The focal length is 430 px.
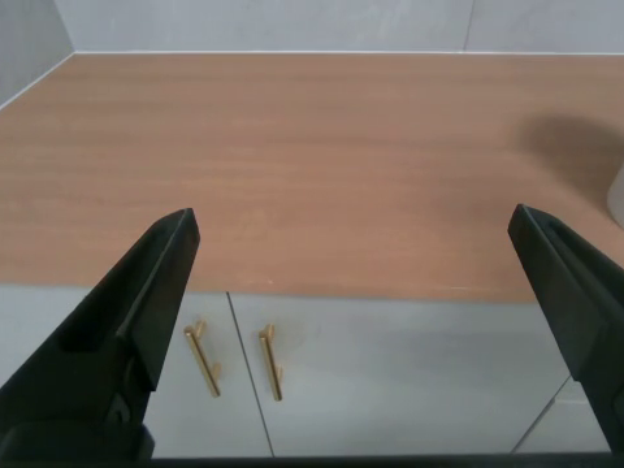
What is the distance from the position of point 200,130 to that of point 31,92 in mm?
357

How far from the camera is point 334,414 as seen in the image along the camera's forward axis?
668mm

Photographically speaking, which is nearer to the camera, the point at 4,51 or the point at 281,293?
the point at 281,293

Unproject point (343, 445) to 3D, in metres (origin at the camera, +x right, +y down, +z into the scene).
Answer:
(0.059, 0.395, 0.783)

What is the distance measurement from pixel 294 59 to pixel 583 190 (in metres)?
0.58

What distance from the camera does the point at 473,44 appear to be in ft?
2.75

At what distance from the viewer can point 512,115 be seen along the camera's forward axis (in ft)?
2.18

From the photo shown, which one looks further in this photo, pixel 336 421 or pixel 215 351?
pixel 336 421

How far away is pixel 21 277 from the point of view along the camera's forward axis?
0.43m

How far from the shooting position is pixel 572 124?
633 mm

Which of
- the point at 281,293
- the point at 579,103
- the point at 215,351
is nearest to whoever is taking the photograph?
the point at 281,293

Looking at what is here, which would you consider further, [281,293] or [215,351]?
[215,351]

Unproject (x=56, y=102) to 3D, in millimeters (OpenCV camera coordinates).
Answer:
(-429, -222, 721)

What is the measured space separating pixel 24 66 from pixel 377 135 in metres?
0.64

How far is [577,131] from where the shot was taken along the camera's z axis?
61.6 cm

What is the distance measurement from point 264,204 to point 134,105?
35.8 cm

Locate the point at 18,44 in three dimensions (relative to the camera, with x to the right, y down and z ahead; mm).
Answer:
(-511, -330, 748)

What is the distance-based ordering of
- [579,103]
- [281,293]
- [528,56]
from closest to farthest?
[281,293]
[579,103]
[528,56]

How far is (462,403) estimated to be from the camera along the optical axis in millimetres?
606

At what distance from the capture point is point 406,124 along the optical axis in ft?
2.10

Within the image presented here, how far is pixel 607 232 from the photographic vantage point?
0.45m

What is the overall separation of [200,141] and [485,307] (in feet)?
1.43

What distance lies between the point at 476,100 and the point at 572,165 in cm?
21.2
